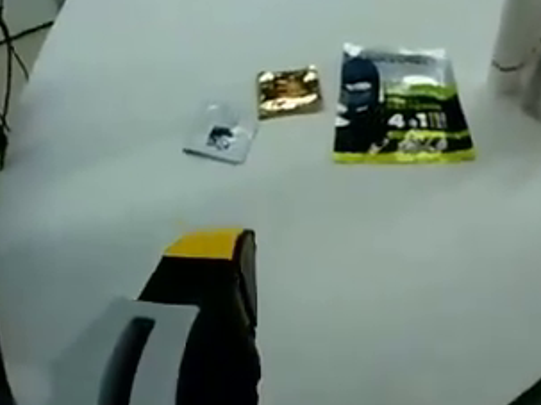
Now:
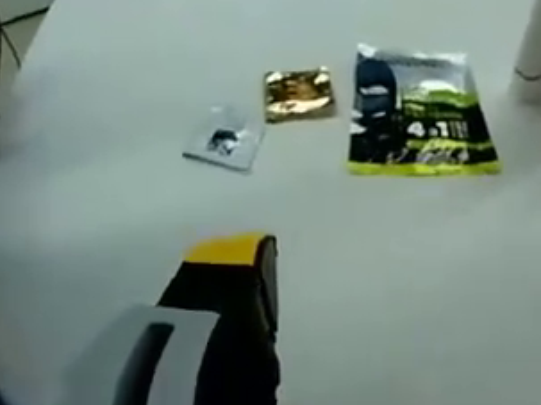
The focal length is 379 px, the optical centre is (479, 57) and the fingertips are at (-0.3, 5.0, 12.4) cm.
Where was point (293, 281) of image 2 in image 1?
[279, 272]
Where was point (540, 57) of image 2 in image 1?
[513, 49]
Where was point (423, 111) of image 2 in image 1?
[404, 104]
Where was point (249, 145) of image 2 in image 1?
[243, 140]
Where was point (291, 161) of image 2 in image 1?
[282, 153]
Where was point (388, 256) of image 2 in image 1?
[368, 238]
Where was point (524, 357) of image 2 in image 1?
[497, 334]
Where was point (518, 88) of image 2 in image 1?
[496, 79]
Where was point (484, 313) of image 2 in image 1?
[459, 291]
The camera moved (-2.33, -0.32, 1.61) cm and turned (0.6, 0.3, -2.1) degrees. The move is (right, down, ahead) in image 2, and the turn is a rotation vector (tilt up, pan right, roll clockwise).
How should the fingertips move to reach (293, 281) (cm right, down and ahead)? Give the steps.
Same point in image 1: (279, 272)
Lens distortion: too large to triangulate
Estimated depth ≈ 17.8 cm
Right of the camera ≈ -11.2 cm
Down from the camera ≈ 13.4 cm
Offset = (right, down, depth) - fingertips = (-11.2, 13.4, 17.8) - (-0.3, 5.0, 12.4) = (-10.9, 8.4, 5.4) cm
Would the fingertips close on that exact spot? no
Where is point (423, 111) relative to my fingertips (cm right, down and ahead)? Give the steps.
Same point in image 1: (404, 104)
Lens distortion: small
With the camera's turn undone = (404, 104) rotated by (-0.6, -0.3, 2.1) degrees = (400, 105)
Disparity in x = 400 - 423 = -23 px
Pixels from centre = 400 - 479 = -79 px
Depth = (focal length · move right - pixels from centre · move ahead) / disparity = (379 · (-2.33) - (-79) · 1.61) / (-23) = (-883.07 - (-127.19)) / (-23) = -755.88 / (-23) = 32.9 cm
Right of the camera = (x - centre x) · depth / focal length = (423 - 479) · 32.9 / 379 = -4.9 cm
Down from the camera = (y - centre y) · depth / focal length = (111 - 57) · 32.9 / 379 = 4.7 cm
Offset = (right, down, depth) - fingertips = (-4.9, 4.7, 32.9) - (-0.3, 5.0, 12.4) = (-4.6, -0.3, 20.5) cm
Would the fingertips close on that exact spot? no
